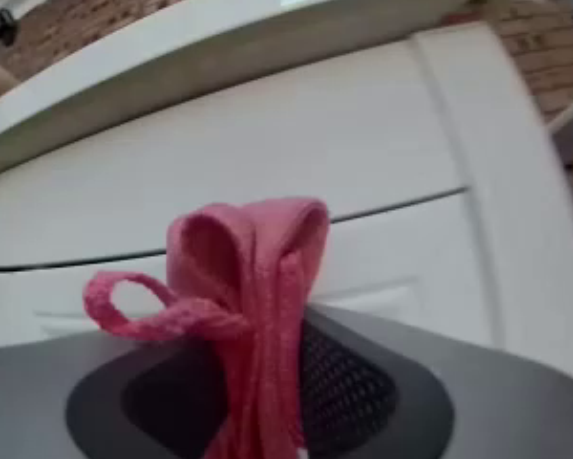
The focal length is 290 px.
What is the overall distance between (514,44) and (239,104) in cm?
91.1

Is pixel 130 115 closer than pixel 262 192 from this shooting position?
No

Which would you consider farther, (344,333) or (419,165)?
(419,165)

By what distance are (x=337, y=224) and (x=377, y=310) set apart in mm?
41

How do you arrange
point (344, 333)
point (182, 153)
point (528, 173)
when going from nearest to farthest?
point (344, 333)
point (528, 173)
point (182, 153)

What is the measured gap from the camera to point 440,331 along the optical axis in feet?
0.382

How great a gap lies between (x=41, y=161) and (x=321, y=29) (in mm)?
230

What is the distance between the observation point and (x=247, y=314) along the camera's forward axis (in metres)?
0.102

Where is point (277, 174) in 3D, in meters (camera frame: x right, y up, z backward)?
(-0.004, 0.026, -0.140)

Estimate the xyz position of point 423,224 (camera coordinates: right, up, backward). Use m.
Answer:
(0.060, 0.000, -0.123)

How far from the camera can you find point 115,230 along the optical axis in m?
0.156

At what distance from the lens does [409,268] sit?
0.122 m

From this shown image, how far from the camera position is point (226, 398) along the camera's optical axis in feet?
0.353

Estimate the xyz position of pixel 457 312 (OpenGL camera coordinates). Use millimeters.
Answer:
(71, -37, -116)

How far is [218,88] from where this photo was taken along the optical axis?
0.503ft

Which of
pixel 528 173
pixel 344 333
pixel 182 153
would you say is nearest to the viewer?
pixel 344 333

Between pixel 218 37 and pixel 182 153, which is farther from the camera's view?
pixel 182 153

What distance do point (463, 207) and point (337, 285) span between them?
2.57 inches

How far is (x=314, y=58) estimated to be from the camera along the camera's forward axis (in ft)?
0.465

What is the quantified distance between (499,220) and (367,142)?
70 millimetres

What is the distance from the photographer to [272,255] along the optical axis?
0.102 metres

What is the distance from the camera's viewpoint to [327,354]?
3.61 inches

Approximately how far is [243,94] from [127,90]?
0.070 m
